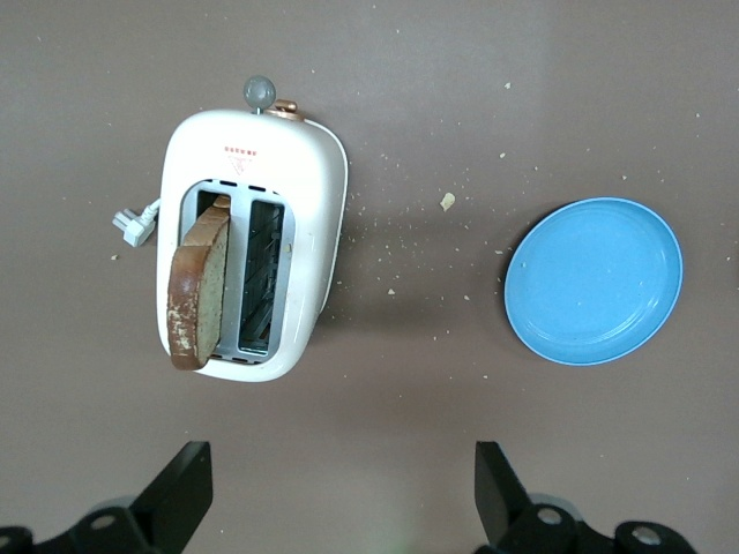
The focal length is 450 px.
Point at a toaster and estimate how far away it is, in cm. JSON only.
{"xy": [262, 167], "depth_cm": 32.7}
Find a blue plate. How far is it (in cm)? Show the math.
Pixel: (594, 279)
Endpoints: (506, 303), (682, 259)
Apparent size = √((682 - 506)² + (303 - 259)²) = 181 px
Physical size ≈ 19.6 cm
Depth = focal length · physical size / apparent size = 450 · 19.6 / 181 = 48.7 cm
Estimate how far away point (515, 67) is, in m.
0.45
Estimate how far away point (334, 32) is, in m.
0.45
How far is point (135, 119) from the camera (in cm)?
47.3
